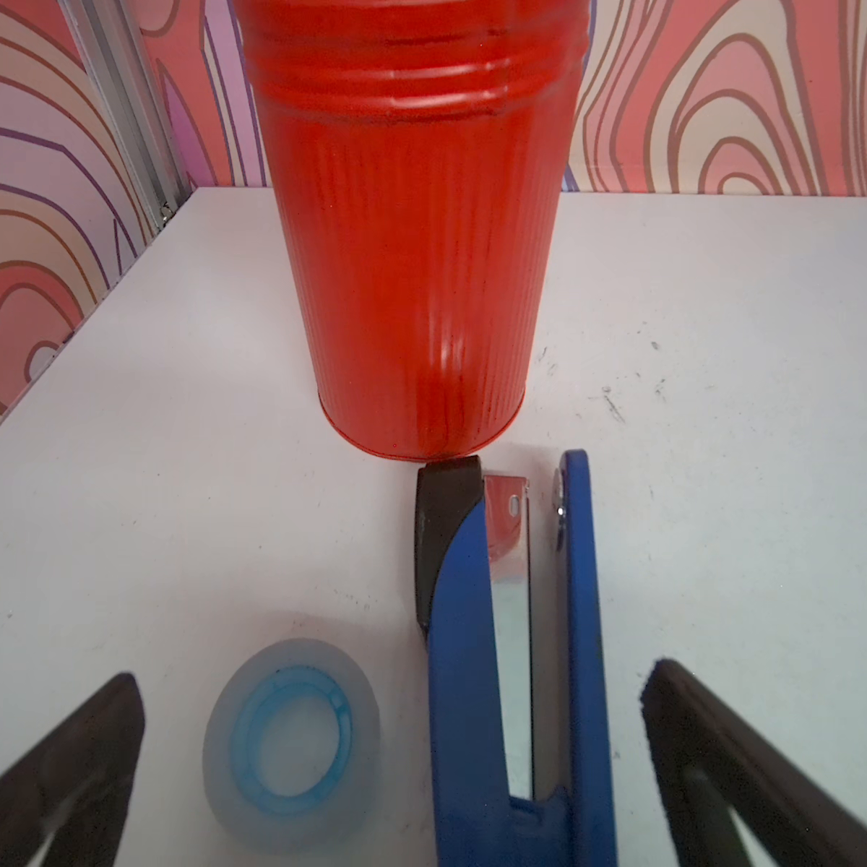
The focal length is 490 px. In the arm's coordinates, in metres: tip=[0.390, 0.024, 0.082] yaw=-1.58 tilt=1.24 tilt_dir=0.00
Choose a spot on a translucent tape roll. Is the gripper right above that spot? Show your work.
Translucent tape roll: pixel (293, 720)
Where the gripper would land: (381, 778)
Offset right in the picture ≈ -0.027 m
Offset up in the picture ≈ 0.014 m
Picture right, in the arm's axes = (cos(yaw), sin(yaw)) = (cos(-1.58), sin(-1.58)) = (-0.009, -1.000)
Picture up, in the arm's axes = (-sin(yaw), cos(yaw)) = (1.000, -0.009)
Move = offset right × picture right + offset up × picture up = -0.027 × (-0.009, -1.000) + 0.014 × (1.000, -0.009) = (0.014, 0.027) m
Target = tip + move = (0.390, 0.024) + (0.014, 0.027) = (0.404, 0.051) m
Length of the move = √(0.014² + 0.027²) = 0.030 m
Lined up (within 0.02 m)? 0.030 ≥ 0.02, so no
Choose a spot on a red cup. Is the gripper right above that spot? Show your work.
Red cup: pixel (413, 100)
Where the gripper would land: (381, 778)
Offset right in the picture ≈ 0.012 m
Offset up in the picture ≈ 0.105 m
Picture right, in the arm's axes = (cos(yaw), sin(yaw)) = (cos(-1.58), sin(-1.58)) = (-0.009, -1.000)
Picture up, in the arm's axes = (-sin(yaw), cos(yaw)) = (1.000, -0.009)
Move = offset right × picture right + offset up × picture up = 0.012 × (-0.009, -1.000) + 0.105 × (1.000, -0.009) = (0.105, -0.013) m
Target = tip + move = (0.390, 0.024) + (0.105, -0.013) = (0.495, 0.011) m
Length of the move = √(0.105² + (-0.013)²) = 0.106 m
Lined up (within 0.02 m)? 0.106 ≥ 0.02, so no
